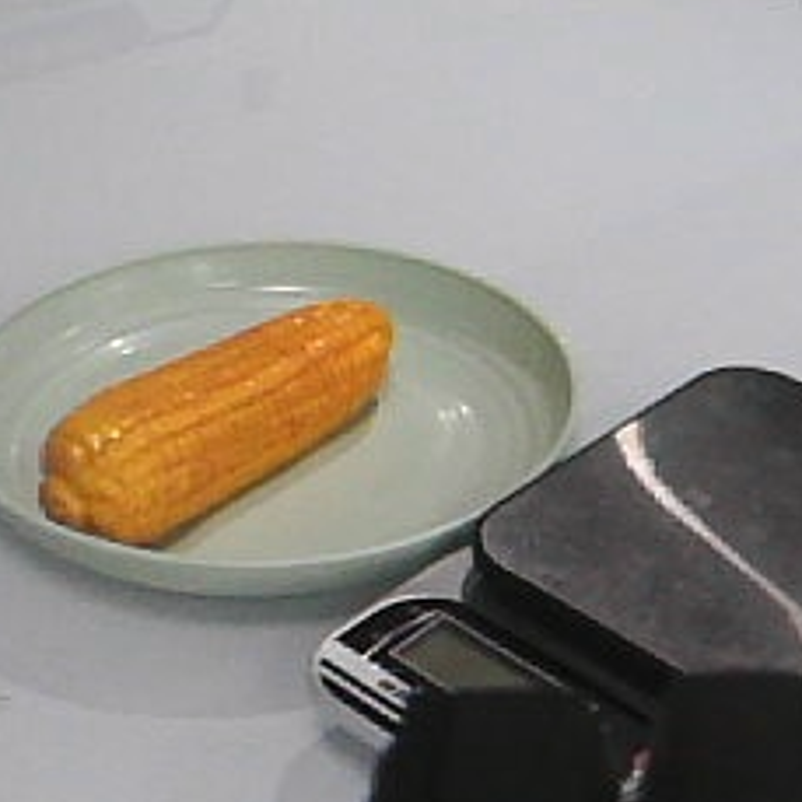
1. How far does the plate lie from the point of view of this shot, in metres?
About 0.590 m
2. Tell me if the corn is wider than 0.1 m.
No
